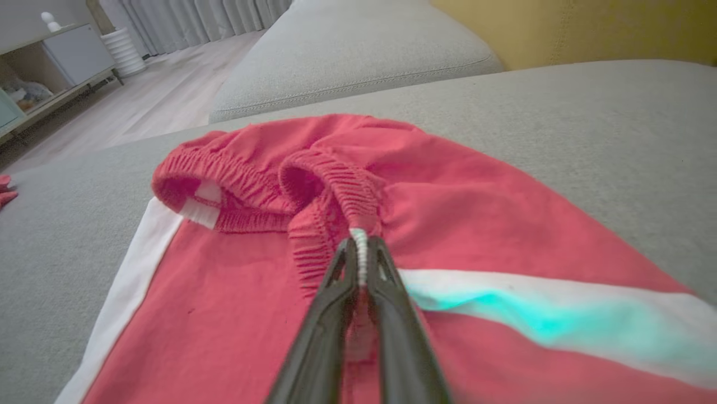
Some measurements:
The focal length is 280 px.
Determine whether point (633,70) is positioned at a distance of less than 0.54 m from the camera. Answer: yes
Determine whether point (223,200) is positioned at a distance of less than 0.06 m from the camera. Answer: no
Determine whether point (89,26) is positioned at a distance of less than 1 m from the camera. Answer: no
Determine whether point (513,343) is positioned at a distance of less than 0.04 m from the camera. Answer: no
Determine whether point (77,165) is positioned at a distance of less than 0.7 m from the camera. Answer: yes
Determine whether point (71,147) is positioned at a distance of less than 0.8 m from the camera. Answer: no
